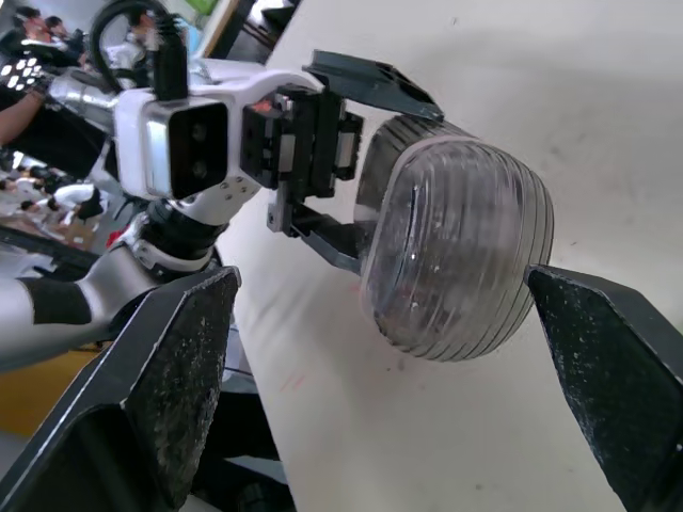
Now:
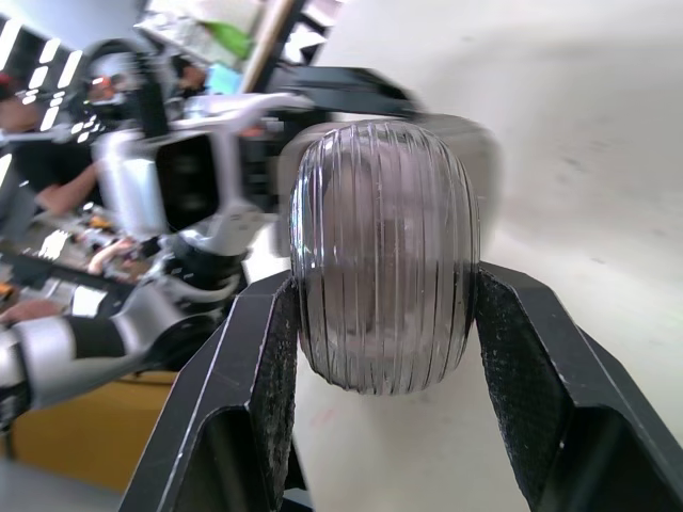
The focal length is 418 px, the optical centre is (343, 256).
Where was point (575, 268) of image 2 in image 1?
hidden
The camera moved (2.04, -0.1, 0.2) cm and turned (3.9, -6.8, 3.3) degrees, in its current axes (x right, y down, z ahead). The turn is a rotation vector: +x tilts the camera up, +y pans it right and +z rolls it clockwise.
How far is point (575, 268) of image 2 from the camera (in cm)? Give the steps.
In image 1: hidden, so can't triangulate
Depth ≈ 18.6 cm
